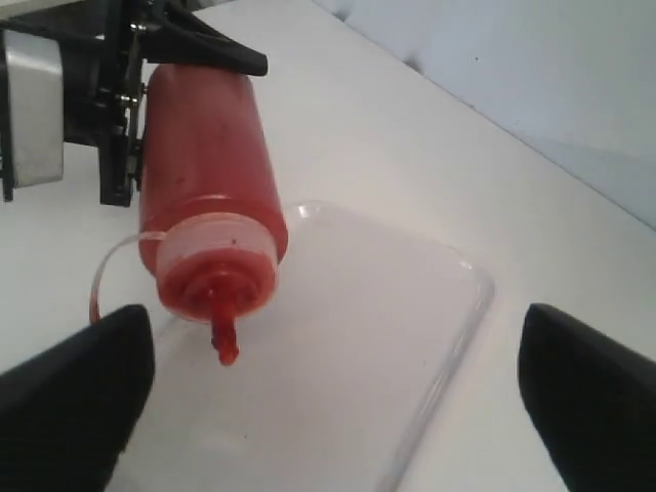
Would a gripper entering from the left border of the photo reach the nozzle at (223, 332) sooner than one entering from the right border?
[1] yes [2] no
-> [1]
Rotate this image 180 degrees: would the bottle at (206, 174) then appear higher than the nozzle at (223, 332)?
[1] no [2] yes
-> [1]
